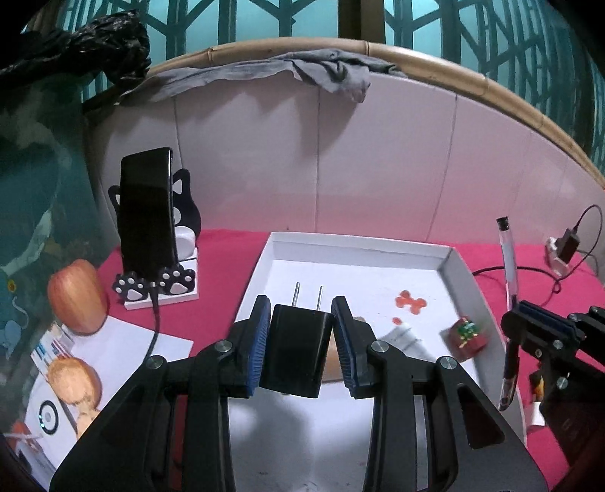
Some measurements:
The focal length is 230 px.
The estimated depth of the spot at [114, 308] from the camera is 8.6 inches.
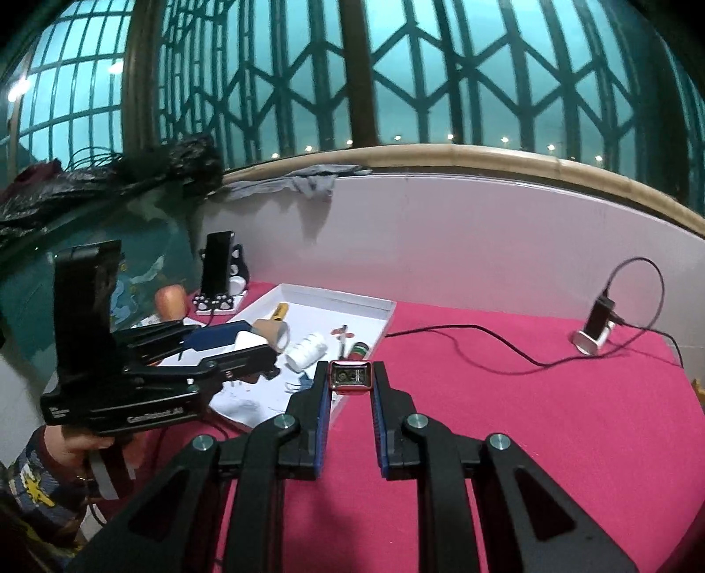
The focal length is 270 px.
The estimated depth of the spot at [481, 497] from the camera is 2.2 inches.
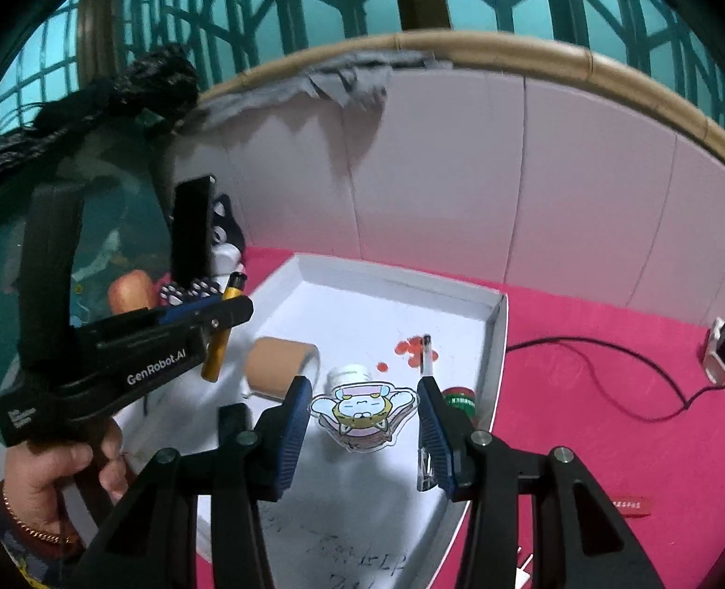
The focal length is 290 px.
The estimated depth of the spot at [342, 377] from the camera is 8.2 inches.
